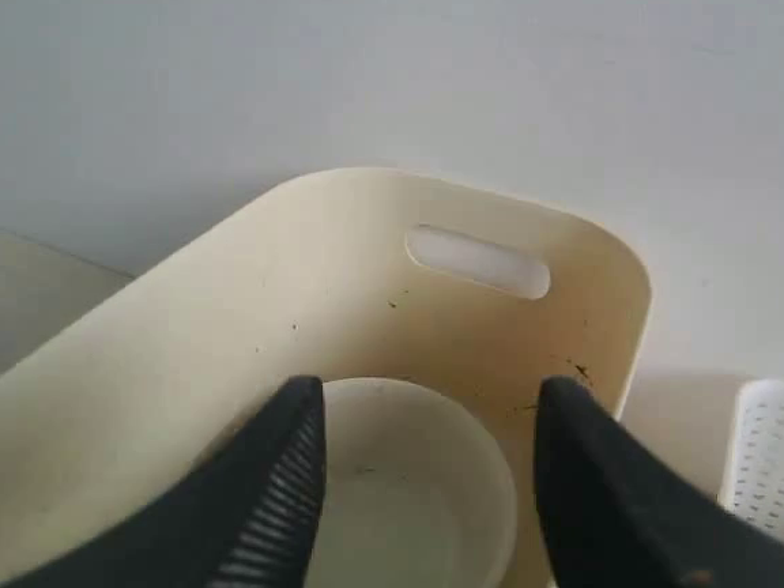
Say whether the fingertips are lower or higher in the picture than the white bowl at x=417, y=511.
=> higher
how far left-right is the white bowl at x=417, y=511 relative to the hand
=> left 5 millimetres
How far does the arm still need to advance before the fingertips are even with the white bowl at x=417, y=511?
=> 155 millimetres
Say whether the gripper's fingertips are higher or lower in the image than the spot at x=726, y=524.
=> higher
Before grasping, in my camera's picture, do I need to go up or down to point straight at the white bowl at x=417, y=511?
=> down
